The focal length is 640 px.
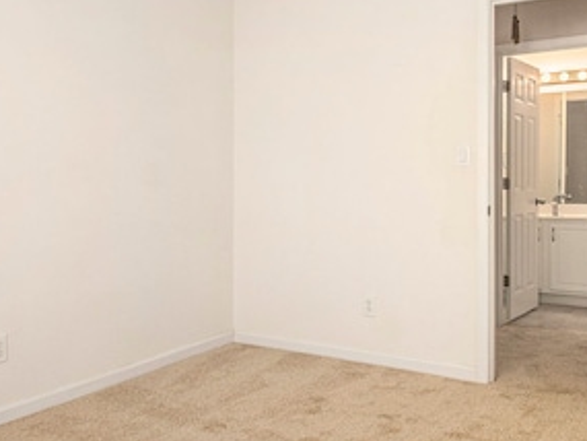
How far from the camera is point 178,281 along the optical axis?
4.01 m

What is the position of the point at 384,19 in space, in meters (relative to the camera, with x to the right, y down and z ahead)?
(0.54, -1.22, 3.92)

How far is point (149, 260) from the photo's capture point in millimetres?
3776

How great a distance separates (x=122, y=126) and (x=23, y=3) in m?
0.84

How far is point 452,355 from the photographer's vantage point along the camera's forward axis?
377 cm

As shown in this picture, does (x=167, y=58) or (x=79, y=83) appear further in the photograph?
(x=167, y=58)

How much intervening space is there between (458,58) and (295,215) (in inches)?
55.4

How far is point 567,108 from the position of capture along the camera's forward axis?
6.65 m

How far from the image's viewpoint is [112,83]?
3496mm

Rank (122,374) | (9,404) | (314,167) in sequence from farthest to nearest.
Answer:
1. (314,167)
2. (122,374)
3. (9,404)

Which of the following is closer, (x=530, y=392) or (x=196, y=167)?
(x=530, y=392)

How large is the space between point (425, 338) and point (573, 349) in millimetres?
1252

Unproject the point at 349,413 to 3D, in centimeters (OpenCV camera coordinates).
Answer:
(26, 92, 312)

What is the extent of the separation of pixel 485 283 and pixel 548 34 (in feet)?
7.22

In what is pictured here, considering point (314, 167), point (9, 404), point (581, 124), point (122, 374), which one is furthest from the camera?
point (581, 124)

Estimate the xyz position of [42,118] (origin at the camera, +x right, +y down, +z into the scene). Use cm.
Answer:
(-125, -51, 311)

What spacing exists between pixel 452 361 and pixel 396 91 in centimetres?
162

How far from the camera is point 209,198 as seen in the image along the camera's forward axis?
4266 millimetres

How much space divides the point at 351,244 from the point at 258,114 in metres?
1.11

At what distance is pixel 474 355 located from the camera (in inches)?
145

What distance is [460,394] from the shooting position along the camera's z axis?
343 cm

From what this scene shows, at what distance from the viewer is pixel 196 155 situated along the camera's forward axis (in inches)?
163
